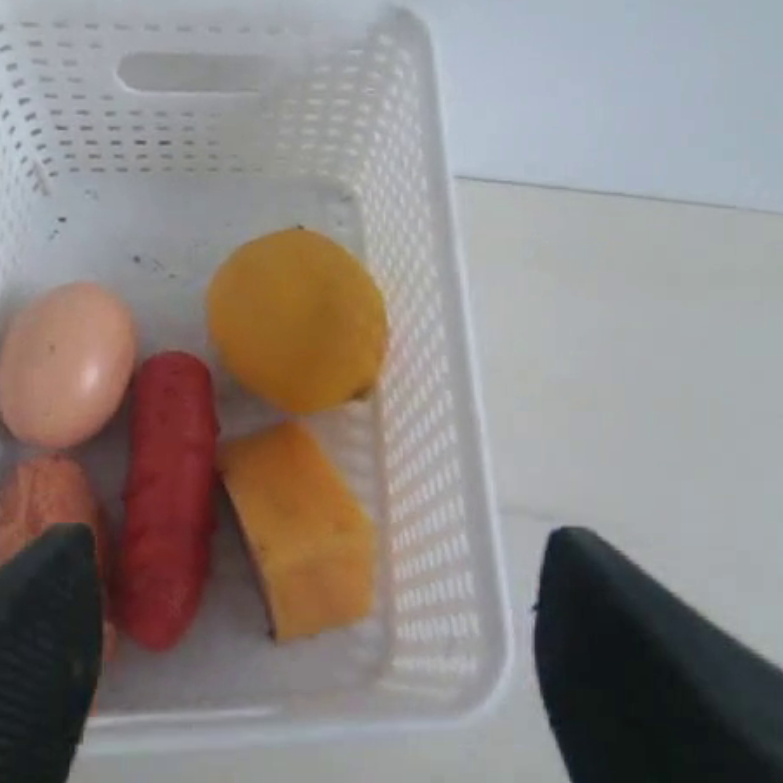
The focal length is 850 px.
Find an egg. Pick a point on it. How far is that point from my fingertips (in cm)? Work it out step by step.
Where the fingertips would meet: pixel (327, 590), depth ≈ 12.0 cm
Egg: pixel (70, 341), depth ≈ 26.7 cm
Forward = object depth - fingertip depth = 26.7 - 12.0 = 14.7 cm
Right of the fingertips ≈ -7.8 cm
Down from the fingertips ≈ -3.6 cm
Total distance = √(forward² + right² + down²) = √(14.7² + (-7.8)² + (-3.6)²) = 17.0 cm
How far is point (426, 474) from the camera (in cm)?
25.2
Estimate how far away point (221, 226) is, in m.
0.331
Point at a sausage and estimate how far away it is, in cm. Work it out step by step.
Pixel: (174, 427)
Edge pixels: (155, 650), (183, 352)
Size in the image = √((183 - 155)² + (650 - 352)²) = 299 px
True size ≈ 9.2 cm
Distance = focal length · true size / size in the image = 850 · 9.2 / 299 = 26.2 cm
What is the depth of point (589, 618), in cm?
10.0
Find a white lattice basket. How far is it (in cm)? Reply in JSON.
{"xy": [120, 132], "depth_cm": 31.2}
